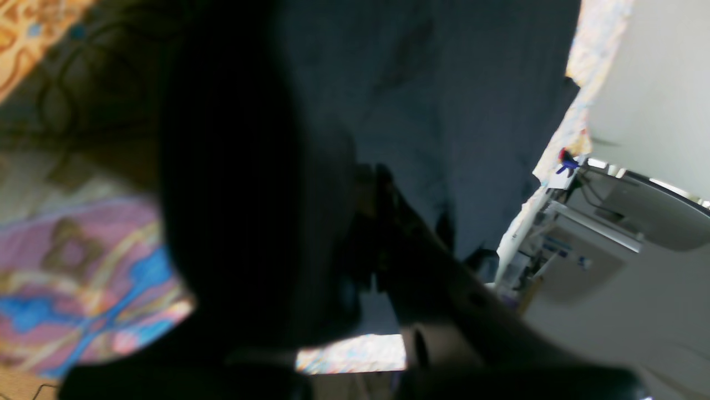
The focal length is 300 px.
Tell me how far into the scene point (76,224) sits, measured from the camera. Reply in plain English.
About 0.078 metres.
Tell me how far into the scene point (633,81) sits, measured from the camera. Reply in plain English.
About 0.813 metres.
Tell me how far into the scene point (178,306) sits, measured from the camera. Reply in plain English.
About 0.108 metres.
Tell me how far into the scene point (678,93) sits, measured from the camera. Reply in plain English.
About 0.765 metres.
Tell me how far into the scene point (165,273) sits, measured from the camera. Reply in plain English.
About 0.098 metres.
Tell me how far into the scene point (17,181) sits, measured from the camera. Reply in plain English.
About 0.066 metres.
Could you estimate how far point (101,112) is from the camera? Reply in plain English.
0.072 metres or so.
